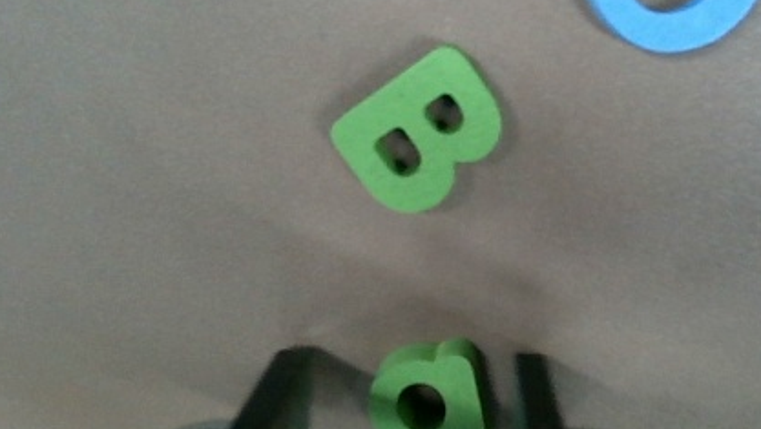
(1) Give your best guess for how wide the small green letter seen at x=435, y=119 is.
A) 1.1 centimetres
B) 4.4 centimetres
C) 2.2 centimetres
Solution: C
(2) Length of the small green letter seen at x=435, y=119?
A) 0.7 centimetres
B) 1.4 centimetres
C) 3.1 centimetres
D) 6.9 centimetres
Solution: C
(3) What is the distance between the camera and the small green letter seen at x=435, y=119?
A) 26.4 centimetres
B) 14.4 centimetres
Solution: B
